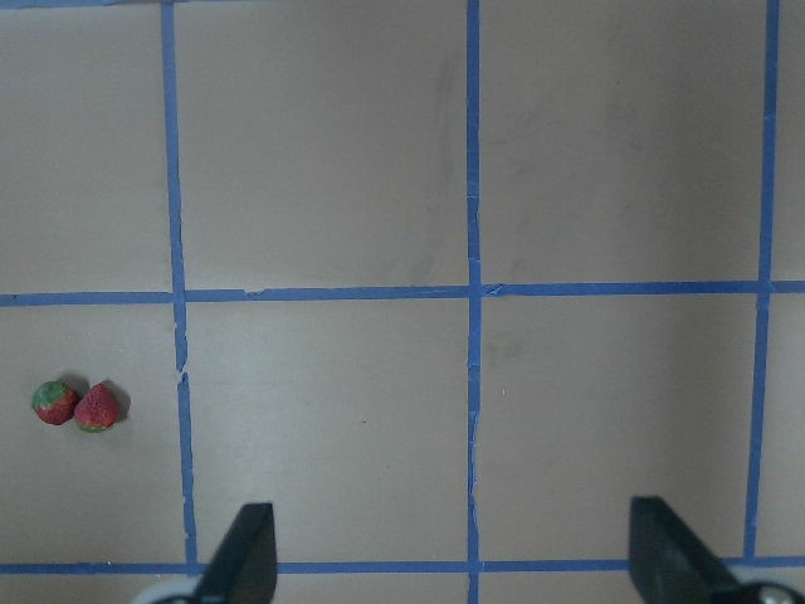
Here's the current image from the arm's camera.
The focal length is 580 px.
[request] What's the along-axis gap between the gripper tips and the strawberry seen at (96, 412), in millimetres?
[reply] 297 mm from the fingertips.
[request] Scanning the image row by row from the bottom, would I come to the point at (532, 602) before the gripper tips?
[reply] Yes.
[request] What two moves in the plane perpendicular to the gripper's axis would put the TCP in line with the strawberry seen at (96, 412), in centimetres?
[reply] Move 26.1 cm to the left and 6.0 cm down.
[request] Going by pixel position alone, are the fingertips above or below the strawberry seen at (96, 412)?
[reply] The fingertips appear below the strawberry seen at (96, 412) in the photo.
